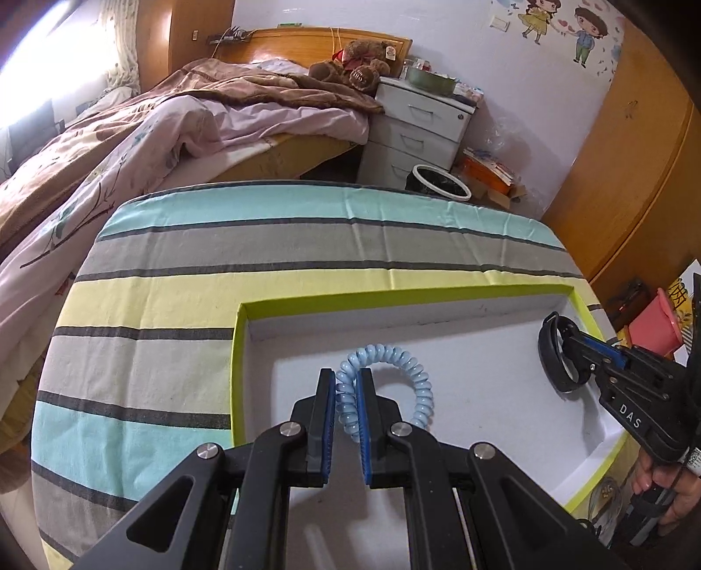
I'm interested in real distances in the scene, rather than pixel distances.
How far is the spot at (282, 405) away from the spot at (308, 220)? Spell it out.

Six inches.

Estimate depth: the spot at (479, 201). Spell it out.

Forty-six inches.

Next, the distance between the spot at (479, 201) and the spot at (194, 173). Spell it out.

Forty-nine inches.

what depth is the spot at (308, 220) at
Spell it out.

Eight inches.

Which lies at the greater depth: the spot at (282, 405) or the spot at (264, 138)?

The spot at (264, 138).

